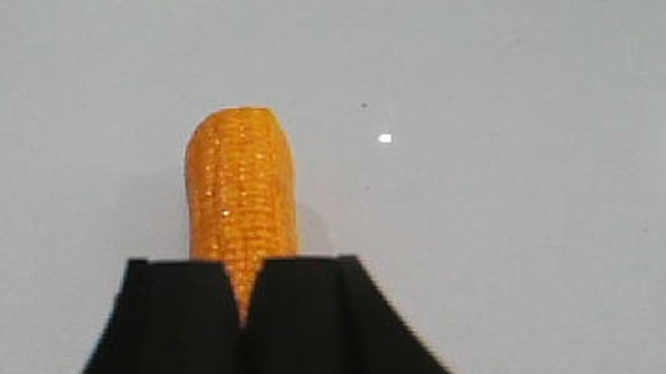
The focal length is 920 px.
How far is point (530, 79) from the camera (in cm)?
44.5
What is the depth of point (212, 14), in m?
0.56
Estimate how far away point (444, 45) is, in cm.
48.5
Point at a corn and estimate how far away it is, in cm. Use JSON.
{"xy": [242, 187], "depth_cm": 33.5}
